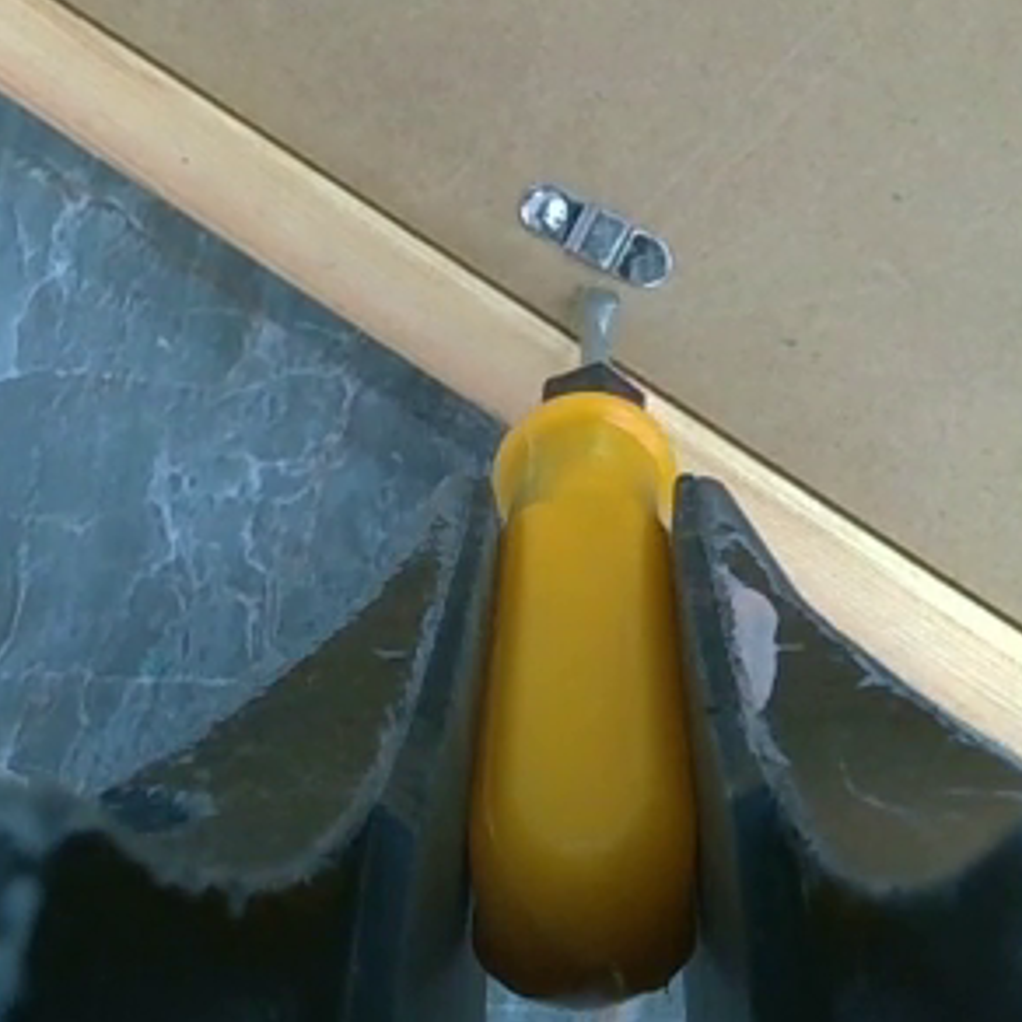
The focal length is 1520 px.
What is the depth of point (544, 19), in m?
0.23
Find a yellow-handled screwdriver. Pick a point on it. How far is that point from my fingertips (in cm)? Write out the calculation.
Where the fingertips would meet: pixel (588, 516), depth ≈ 14.9 cm
Yellow-handled screwdriver: pixel (589, 505), depth ≈ 12.6 cm
Forward = object depth − fingertip depth = 12.6 − 14.9 = -2.3 cm
Right of the fingertips ≈ 0.0 cm
Down from the fingertips ≈ -0.4 cm
Total distance = √(forward² + right² + down²) = √((-2.3)² + 0.0² + (-0.4)²) = 2.3 cm
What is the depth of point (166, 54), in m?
0.22
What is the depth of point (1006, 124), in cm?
22.8
